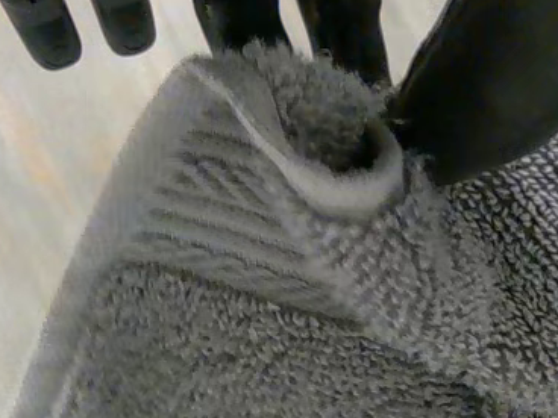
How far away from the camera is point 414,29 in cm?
61.2

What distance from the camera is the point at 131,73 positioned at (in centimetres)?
58.0

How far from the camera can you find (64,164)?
0.570 m

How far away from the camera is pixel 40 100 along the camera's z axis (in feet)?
1.872

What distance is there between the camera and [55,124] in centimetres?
57.1

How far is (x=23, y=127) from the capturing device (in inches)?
22.35

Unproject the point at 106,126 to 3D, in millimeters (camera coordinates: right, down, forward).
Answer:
(-163, -78, 576)

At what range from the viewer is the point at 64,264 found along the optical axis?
22.29 inches

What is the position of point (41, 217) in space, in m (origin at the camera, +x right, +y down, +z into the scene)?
(-0.222, 0.008, 0.566)

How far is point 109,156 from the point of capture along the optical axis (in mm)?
575

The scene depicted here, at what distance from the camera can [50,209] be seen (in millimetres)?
567
